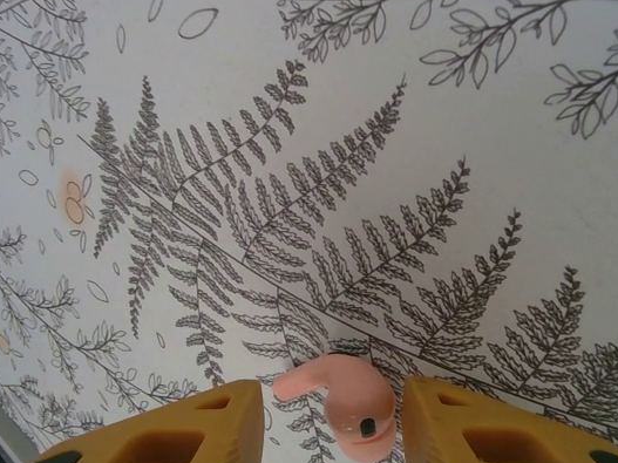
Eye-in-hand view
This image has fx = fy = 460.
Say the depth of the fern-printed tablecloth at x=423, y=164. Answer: Roughly 3 in from the viewpoint.
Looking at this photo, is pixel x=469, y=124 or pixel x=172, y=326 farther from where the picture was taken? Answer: Probably pixel x=172, y=326.
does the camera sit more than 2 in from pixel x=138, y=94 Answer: yes
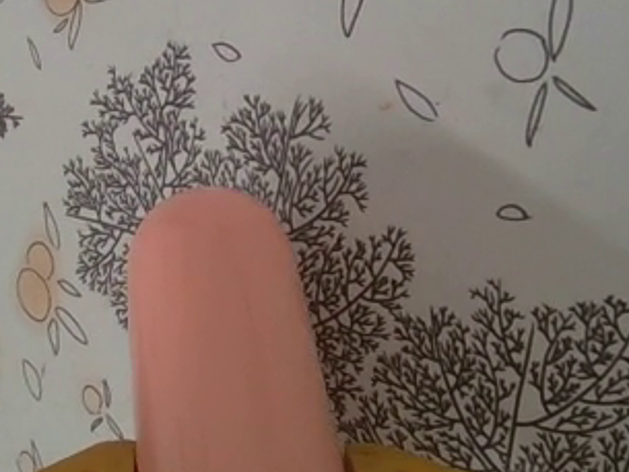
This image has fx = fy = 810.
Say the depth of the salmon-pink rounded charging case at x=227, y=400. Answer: Roughly 3 in from the viewpoint.
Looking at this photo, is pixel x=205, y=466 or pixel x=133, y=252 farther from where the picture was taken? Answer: Probably pixel x=133, y=252.
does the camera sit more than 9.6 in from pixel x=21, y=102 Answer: no
